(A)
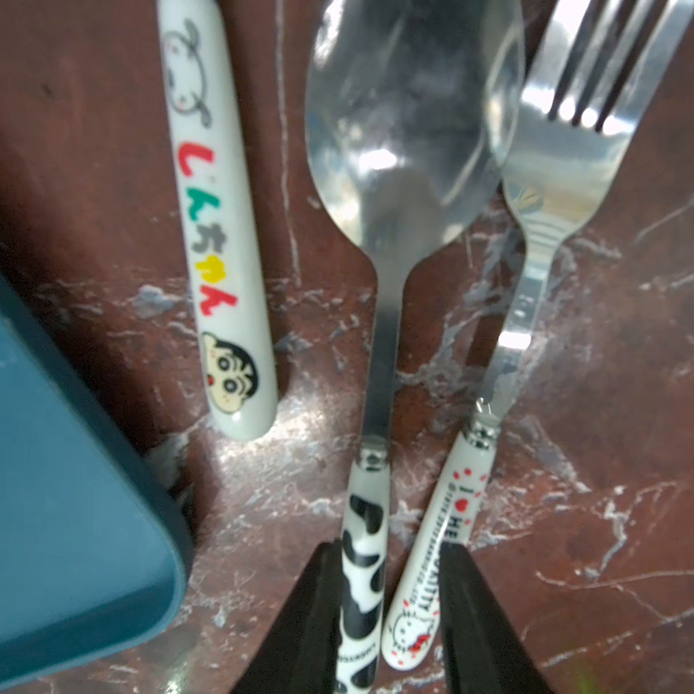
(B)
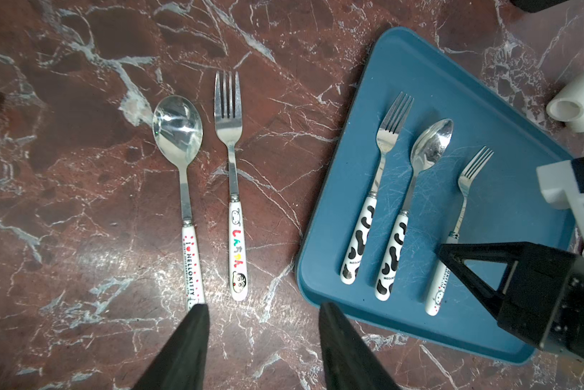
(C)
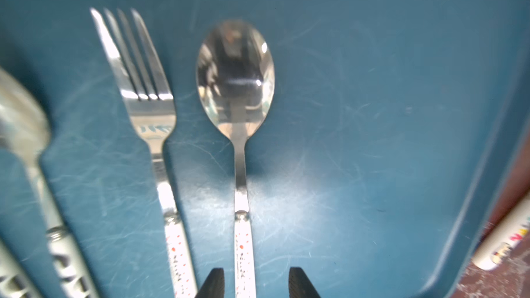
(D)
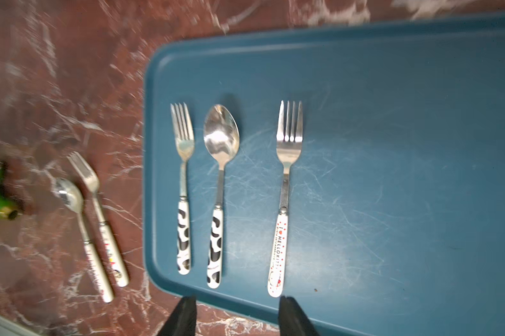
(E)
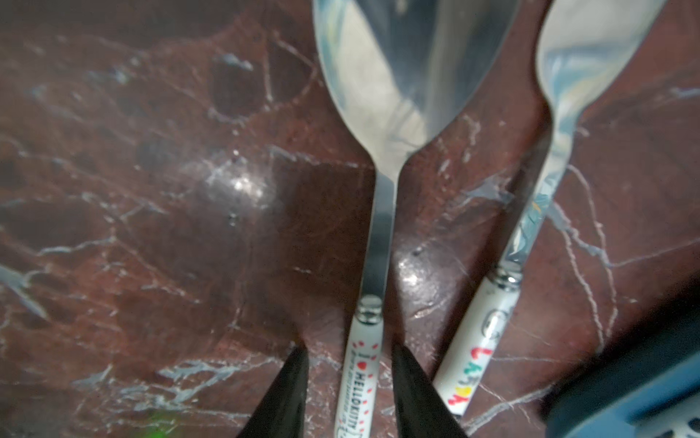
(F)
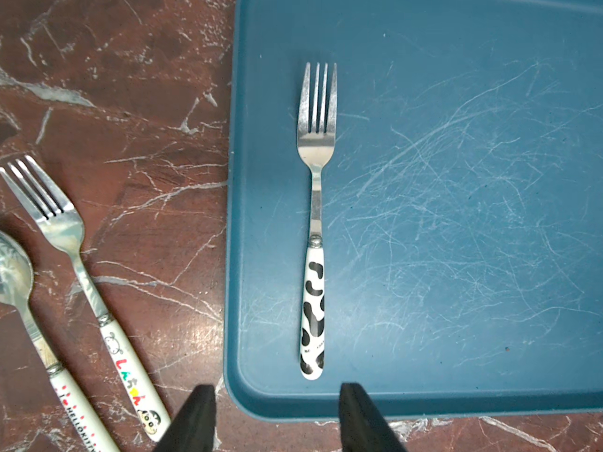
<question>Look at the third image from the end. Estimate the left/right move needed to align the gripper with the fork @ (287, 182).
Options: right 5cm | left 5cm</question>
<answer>right 5cm</answer>
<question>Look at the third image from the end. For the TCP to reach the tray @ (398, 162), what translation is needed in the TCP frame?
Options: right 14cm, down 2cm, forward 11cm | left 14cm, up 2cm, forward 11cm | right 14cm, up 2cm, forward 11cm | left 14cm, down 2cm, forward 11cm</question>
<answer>right 14cm, up 2cm, forward 11cm</answer>
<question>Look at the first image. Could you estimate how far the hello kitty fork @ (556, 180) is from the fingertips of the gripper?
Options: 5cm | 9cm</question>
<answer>9cm</answer>
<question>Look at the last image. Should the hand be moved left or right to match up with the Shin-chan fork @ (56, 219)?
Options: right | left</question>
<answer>left</answer>
